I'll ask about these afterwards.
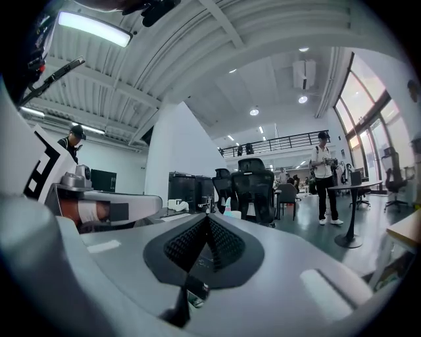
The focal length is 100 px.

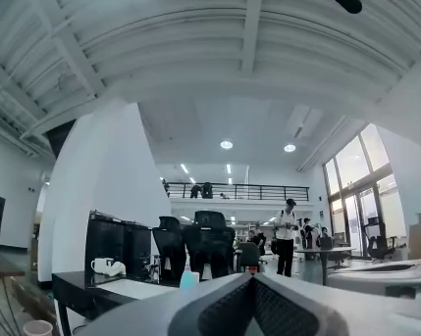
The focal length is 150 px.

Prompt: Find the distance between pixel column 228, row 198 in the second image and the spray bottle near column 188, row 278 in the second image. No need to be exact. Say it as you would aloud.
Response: five hundred seventy-eight centimetres

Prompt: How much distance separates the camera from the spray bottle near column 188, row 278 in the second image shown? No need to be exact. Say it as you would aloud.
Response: sixty-two centimetres

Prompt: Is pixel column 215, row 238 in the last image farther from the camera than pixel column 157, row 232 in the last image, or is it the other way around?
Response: pixel column 157, row 232 in the last image

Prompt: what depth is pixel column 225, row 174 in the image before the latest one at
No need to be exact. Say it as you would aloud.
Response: one hundred sixty-one centimetres

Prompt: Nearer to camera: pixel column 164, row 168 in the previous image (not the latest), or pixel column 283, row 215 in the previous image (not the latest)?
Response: pixel column 164, row 168 in the previous image (not the latest)

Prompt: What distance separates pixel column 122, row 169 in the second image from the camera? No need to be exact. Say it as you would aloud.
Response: two hundred fifty-three centimetres

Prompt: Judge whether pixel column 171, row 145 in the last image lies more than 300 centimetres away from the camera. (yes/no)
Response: yes

